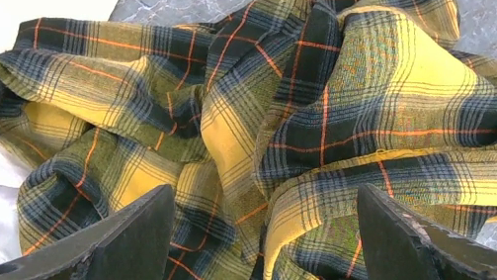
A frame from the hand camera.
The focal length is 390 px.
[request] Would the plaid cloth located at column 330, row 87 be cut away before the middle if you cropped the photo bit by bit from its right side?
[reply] yes
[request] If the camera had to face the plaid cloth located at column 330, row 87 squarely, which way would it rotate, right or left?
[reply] right
